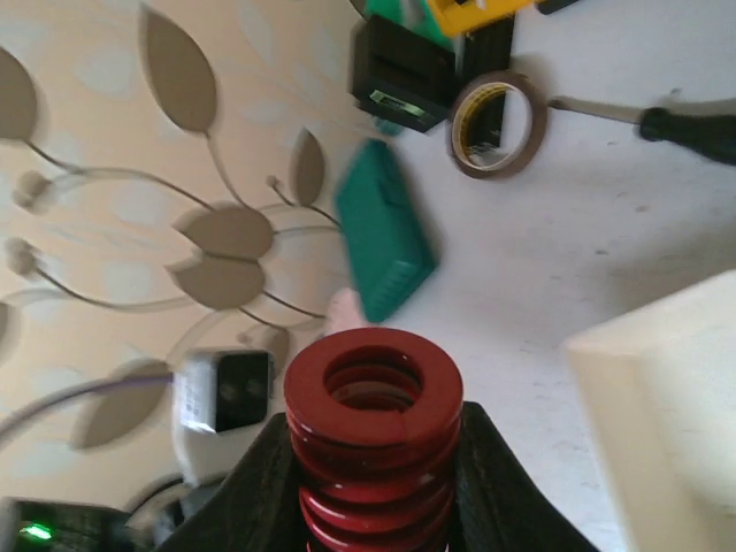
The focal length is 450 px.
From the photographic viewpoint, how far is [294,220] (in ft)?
2.168

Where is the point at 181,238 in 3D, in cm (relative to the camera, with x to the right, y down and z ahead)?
(-24.3, -4.7, 58.9)

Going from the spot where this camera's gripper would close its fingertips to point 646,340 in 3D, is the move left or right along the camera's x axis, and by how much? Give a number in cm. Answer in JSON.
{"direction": "right", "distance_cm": 19.1}

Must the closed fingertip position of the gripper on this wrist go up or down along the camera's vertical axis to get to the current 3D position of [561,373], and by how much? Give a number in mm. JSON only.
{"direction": "down", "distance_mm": 46}

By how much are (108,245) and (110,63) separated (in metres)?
0.213

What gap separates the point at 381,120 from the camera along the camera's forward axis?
586 millimetres

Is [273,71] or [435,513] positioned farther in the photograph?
[273,71]

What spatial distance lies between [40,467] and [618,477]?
2.151 feet

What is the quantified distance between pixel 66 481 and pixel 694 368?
711 mm

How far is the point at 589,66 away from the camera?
1.223ft

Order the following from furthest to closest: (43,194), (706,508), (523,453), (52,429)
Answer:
(52,429) > (43,194) > (523,453) > (706,508)

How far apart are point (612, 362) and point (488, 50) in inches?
13.11

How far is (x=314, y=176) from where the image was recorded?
2.168 ft

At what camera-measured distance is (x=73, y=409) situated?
57.1cm

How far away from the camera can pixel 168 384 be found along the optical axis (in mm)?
623

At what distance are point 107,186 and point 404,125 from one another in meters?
0.366

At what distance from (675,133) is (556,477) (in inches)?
10.35

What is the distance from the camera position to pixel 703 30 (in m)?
0.303

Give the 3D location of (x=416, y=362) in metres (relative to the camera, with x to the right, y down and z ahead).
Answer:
(0.010, 0.017, 0.086)

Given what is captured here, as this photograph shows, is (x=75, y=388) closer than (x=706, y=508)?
No

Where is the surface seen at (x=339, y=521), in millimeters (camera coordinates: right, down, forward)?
(-4, 41, 74)

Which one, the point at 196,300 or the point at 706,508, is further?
the point at 196,300

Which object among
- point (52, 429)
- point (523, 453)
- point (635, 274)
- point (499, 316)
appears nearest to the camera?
point (635, 274)

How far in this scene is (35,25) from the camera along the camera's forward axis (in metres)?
0.473

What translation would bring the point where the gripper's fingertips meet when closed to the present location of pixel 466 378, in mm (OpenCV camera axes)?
(100, 71, 348)

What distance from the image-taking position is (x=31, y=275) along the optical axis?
51.7 centimetres

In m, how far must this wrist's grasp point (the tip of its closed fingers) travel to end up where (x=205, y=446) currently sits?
0.170
